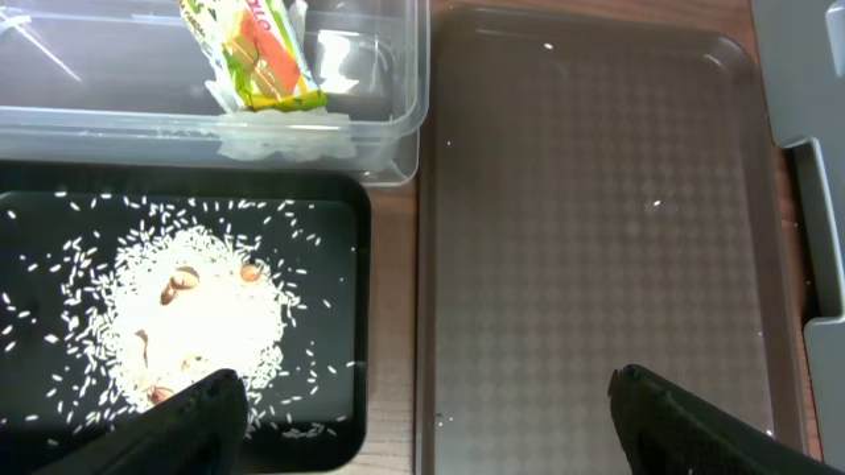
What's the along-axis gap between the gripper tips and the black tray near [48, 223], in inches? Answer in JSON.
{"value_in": 7.7}
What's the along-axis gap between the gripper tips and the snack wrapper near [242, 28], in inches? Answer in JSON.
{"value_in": 8.2}
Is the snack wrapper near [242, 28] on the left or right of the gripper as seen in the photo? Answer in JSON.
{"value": "left"}
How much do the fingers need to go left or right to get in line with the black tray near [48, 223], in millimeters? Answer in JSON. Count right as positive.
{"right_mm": -261}
